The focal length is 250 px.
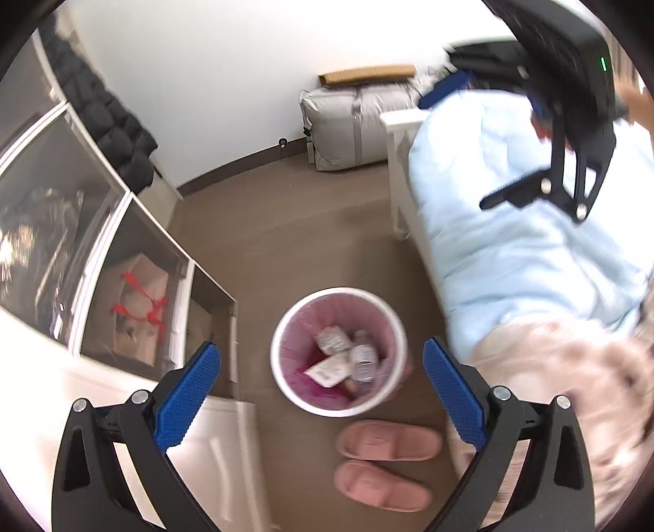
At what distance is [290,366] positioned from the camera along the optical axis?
1.637ft

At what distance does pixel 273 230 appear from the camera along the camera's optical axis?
1036mm

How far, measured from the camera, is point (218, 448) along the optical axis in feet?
1.483

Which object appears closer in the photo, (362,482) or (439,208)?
(439,208)

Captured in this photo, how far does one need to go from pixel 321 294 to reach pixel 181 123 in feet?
3.908

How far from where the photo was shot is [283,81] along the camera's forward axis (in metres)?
0.930

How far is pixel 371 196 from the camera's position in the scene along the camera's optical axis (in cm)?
101.2

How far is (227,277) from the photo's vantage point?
96.5 centimetres

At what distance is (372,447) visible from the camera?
0.510 meters

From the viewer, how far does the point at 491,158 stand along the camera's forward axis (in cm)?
33.9

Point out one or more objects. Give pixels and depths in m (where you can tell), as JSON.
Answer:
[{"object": "labelled packet", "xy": [327, 370], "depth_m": 0.543}, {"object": "small cup", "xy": [333, 339], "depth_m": 0.603}, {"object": "grey storage bag", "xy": [351, 127], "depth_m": 0.871}, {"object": "clear bottle", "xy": [363, 360]}, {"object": "white bin", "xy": [393, 334], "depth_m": 0.461}, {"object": "bed", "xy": [510, 254], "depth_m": 0.259}]

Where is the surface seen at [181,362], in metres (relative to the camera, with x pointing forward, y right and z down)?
(0.503, -0.336, 0.210)

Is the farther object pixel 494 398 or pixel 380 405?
pixel 380 405

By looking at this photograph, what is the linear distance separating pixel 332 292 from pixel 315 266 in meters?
0.388

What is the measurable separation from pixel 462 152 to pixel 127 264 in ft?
2.455

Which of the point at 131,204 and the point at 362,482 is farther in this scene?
the point at 362,482

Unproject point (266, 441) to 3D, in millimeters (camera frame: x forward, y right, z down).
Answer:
(619, -169, 501)

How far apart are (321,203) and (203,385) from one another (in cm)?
103.3
